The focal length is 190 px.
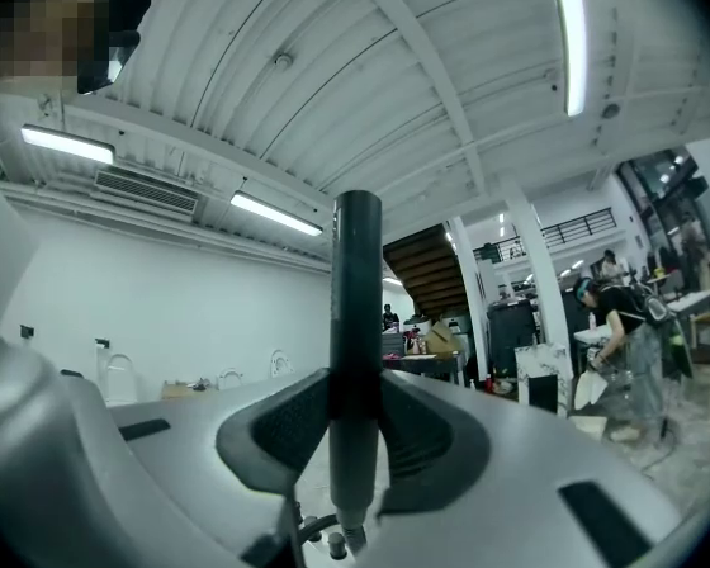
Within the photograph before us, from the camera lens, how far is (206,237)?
2.016 meters

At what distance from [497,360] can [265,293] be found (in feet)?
11.191

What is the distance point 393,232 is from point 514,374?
246.3cm

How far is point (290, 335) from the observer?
3.093 metres

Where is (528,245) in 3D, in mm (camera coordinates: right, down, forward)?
(1908, -419, 1647)

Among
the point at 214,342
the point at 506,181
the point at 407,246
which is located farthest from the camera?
the point at 407,246

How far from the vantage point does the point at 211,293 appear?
7.448ft

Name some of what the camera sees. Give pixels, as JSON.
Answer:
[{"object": "wand", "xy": [355, 339]}]

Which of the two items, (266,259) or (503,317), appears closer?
(503,317)

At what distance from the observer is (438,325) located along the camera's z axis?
95.12 inches

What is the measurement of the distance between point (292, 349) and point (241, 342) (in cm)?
86.5

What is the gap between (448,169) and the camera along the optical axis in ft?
6.040

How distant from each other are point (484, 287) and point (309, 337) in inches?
129.20

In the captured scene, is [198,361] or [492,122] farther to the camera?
[198,361]

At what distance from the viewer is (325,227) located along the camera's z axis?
2.869 meters

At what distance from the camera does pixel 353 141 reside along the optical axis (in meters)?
1.487

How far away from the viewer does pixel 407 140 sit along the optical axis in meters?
1.490

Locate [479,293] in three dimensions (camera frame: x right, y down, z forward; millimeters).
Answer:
(2085, 166, 2850)
